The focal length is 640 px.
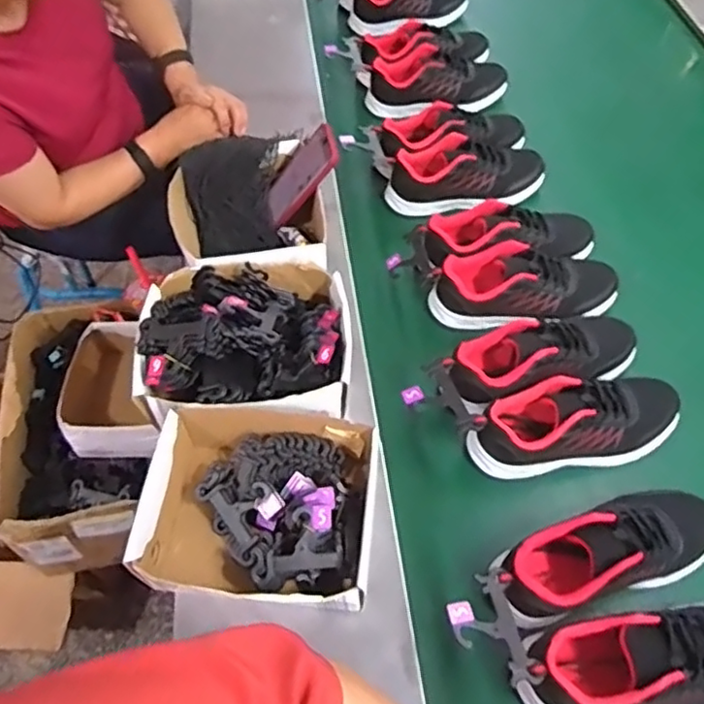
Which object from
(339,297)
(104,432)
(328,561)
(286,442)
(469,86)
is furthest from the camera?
(469,86)

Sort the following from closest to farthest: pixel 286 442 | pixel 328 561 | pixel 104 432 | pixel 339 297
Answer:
pixel 328 561
pixel 286 442
pixel 339 297
pixel 104 432

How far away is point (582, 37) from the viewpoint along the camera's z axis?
6.112 feet

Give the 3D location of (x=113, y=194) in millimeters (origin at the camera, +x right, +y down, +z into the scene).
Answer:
(-393, -260, 1054)

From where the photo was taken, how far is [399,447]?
0.777m

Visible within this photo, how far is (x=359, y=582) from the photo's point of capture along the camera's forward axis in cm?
60.5

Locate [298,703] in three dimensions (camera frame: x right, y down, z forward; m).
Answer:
(-0.027, 0.179, 0.326)

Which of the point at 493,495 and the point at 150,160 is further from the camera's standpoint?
the point at 150,160

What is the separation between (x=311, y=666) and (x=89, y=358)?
915 mm

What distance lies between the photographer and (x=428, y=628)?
669 millimetres

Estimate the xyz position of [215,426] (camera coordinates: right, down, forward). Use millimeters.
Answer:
(-161, 88, 755)

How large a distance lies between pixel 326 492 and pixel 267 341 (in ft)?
0.578

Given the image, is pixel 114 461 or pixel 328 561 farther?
pixel 114 461

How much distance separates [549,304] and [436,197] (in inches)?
10.35

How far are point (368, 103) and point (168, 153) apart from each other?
36.7 centimetres

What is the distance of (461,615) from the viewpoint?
1.925 ft

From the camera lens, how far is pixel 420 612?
0.679 meters

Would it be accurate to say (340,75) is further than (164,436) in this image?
Yes

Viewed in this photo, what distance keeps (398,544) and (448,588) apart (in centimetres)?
7.2

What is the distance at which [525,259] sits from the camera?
2.835ft

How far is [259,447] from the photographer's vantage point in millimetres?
710

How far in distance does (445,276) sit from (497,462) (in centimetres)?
25.4

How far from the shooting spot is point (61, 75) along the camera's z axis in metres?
0.918
